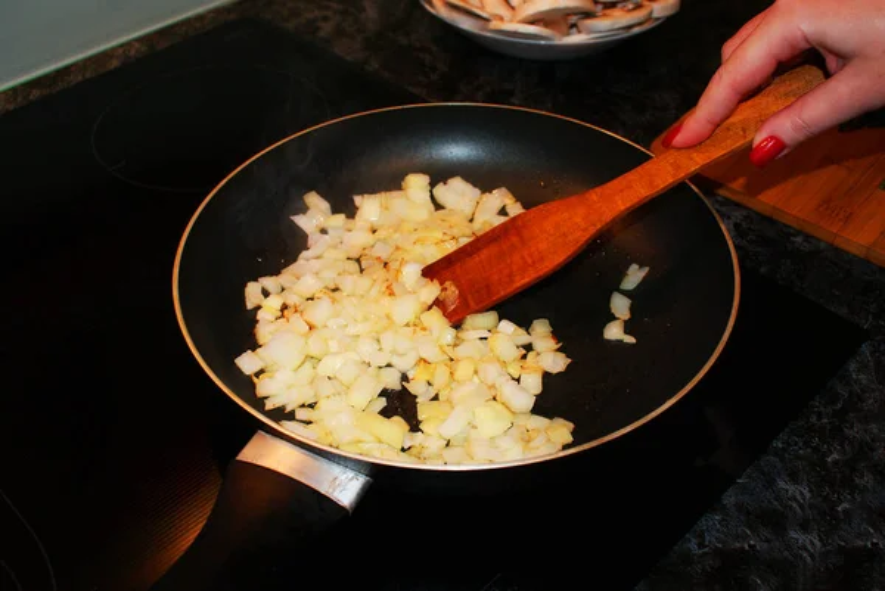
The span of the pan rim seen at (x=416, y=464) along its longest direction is 9.8 inches.
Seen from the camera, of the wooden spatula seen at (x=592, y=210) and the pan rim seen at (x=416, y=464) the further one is the wooden spatula.
